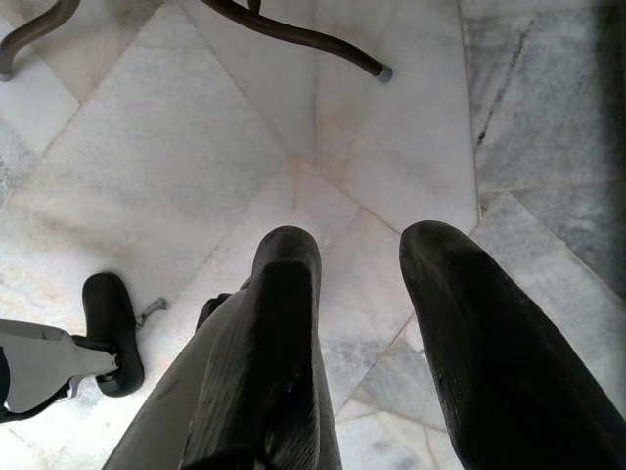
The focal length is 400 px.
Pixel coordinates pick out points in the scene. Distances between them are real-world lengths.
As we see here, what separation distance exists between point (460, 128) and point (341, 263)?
0.285 meters

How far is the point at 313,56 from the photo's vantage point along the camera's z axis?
63.3 cm

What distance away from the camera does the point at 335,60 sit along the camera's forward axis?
0.634m

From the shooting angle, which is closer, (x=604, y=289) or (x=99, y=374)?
(x=99, y=374)

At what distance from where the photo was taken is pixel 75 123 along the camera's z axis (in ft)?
2.065

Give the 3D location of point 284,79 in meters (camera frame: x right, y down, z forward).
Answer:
(-0.044, -0.240, 0.632)

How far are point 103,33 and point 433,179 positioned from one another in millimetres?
571

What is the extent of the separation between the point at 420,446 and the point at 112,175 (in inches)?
25.43

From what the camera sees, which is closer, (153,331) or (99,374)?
(99,374)

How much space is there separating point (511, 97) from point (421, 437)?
0.557 meters

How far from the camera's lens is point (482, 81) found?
25.18 inches

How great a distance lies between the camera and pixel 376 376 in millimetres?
622

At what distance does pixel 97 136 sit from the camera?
0.630m

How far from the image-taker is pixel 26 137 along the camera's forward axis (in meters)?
0.629

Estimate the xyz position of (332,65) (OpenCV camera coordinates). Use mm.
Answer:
(32, -264, 634)

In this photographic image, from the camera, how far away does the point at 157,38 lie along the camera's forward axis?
2.067ft

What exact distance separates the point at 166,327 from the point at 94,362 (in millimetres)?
131

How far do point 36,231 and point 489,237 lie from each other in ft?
2.354

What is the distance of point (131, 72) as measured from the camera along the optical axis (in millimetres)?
629

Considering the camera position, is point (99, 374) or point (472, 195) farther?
point (472, 195)

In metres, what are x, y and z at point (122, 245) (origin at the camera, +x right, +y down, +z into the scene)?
(-0.300, 0.023, 0.630)
